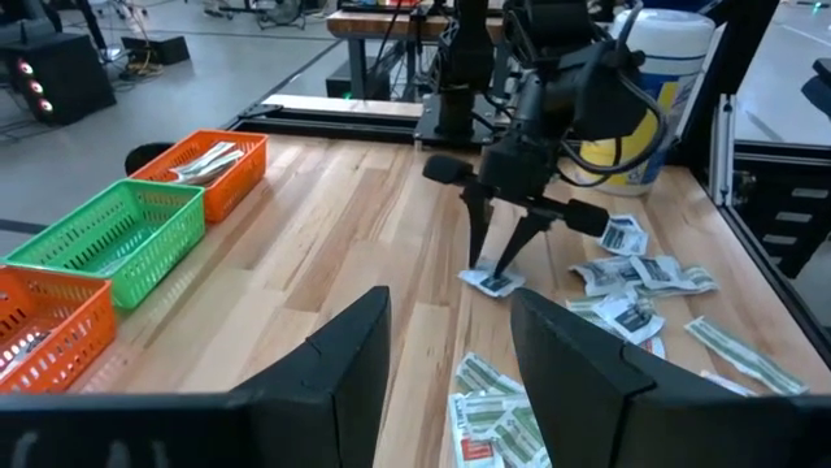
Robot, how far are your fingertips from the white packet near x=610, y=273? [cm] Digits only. 37.6
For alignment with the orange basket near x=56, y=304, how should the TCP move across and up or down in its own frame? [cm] 34.2 to the left, 13.3 down
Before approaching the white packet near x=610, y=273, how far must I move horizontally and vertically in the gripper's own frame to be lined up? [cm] 18.8 to the right, 12.8 down
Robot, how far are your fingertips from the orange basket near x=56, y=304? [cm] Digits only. 43.8
